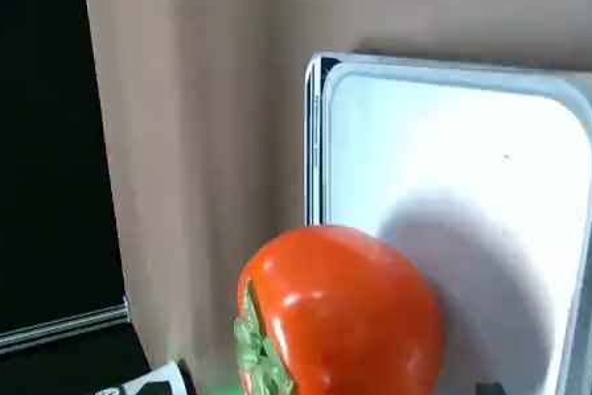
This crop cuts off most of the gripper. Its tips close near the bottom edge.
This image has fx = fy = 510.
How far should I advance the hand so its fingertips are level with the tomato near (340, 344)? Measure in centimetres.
0.8 centimetres
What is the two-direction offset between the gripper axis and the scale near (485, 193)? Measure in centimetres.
5.2 centimetres to the right, 5.7 centimetres up
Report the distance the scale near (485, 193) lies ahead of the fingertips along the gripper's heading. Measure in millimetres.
24 millimetres
